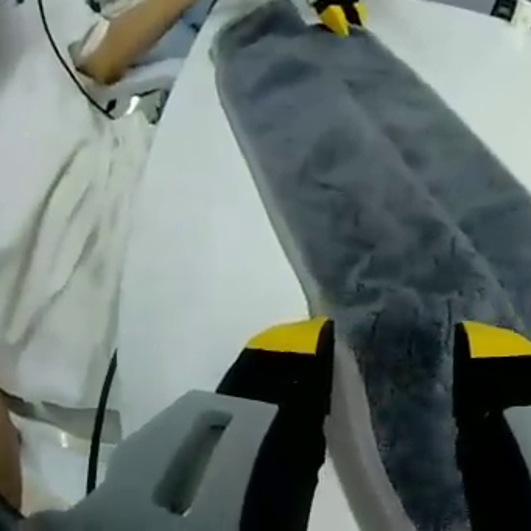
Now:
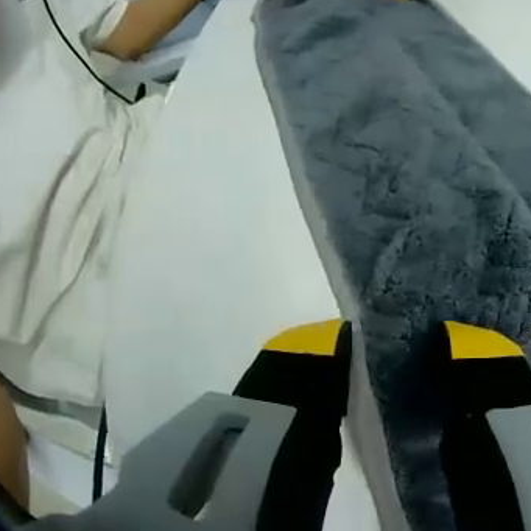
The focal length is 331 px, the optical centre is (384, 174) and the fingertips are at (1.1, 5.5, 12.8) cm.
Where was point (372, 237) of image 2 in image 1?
[341, 262]
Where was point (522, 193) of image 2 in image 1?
[458, 222]
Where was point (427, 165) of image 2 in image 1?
[382, 202]
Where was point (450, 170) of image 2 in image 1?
[399, 205]
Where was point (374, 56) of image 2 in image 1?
[327, 101]
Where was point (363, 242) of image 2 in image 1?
[333, 266]
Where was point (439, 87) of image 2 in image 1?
[386, 130]
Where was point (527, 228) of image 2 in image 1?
[465, 250]
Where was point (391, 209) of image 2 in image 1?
[356, 239]
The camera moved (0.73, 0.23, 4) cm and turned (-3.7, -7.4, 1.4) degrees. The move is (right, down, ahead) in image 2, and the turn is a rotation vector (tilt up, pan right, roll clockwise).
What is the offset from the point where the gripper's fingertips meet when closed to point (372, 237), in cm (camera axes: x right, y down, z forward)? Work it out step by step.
Match in image 1: (341, 262)
Lens distortion: too large to triangulate
Depth by eye ≈ 14.7 cm
Right of the camera = (x − centre x) × depth ÷ focal length = (372 − 384) × 14.7 ÷ 331 = -0.5 cm
Down from the camera = (y − centre y) × depth ÷ focal length = (237 − 174) × 14.7 ÷ 331 = 2.8 cm
From the fingertips = (right, down, depth) − fingertips = (-0.5, 2.8, 14.7) − (1.1, 5.5, 12.8) = (-1.6, -2.7, 1.9) cm
Between the fingers? no
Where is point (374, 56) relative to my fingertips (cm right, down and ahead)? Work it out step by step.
Match in image 1: (327, 101)
Lens distortion: too large to triangulate
Depth by eye ≈ 25.1 cm
Right of the camera ≈ -0.8 cm
Down from the camera ≈ -9.3 cm
From the fingertips = (right, down, depth) − fingertips = (-0.8, -9.3, 25.1) − (1.1, 5.5, 12.8) = (-1.9, -14.8, 12.3) cm
Between the fingers? no
